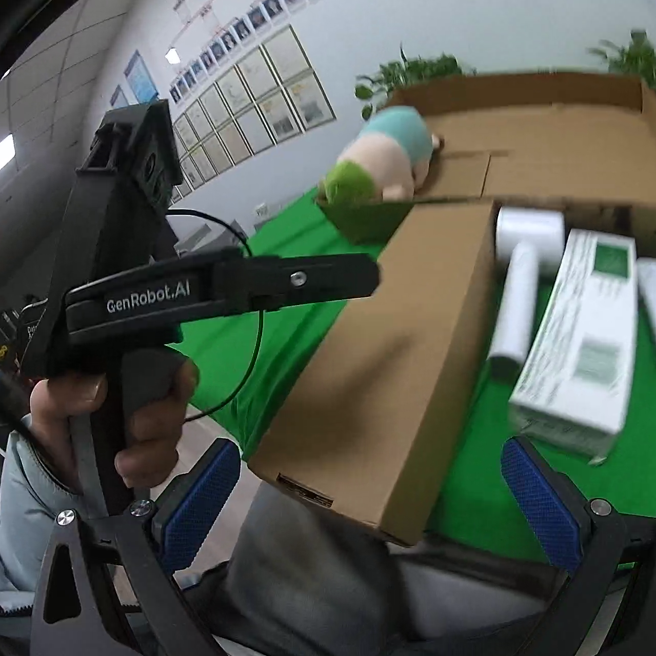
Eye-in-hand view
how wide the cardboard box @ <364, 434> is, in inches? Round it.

approx. 4 in

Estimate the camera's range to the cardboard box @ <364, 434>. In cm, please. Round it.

approx. 14 cm

